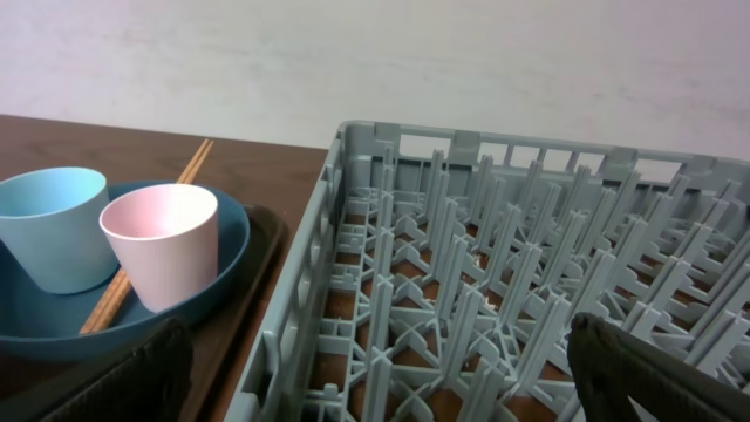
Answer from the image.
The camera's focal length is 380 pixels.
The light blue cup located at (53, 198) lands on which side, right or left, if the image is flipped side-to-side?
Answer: Right.
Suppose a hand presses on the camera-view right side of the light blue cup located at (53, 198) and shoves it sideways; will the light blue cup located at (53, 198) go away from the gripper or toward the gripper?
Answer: Away from the gripper.
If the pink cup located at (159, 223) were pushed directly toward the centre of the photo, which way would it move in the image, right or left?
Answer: Right.
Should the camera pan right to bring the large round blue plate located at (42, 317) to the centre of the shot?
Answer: No.
